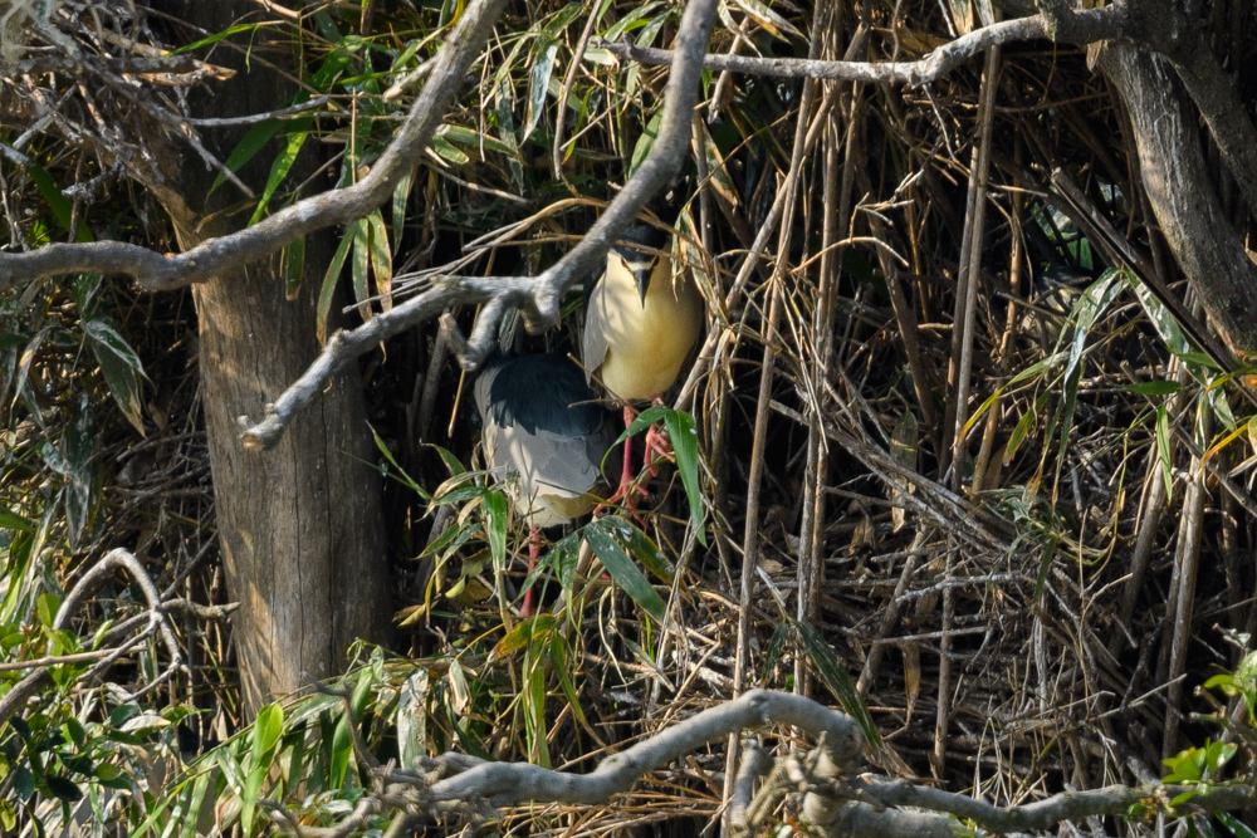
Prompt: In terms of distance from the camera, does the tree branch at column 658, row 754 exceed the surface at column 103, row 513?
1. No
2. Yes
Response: 1

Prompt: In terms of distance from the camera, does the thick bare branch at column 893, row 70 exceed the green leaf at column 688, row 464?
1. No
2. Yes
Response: 1

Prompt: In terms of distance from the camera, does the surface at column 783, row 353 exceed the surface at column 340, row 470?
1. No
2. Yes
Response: 1

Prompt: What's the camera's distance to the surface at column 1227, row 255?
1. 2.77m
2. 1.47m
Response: 1

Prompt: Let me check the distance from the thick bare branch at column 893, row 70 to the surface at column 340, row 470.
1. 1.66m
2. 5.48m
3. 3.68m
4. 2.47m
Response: 1

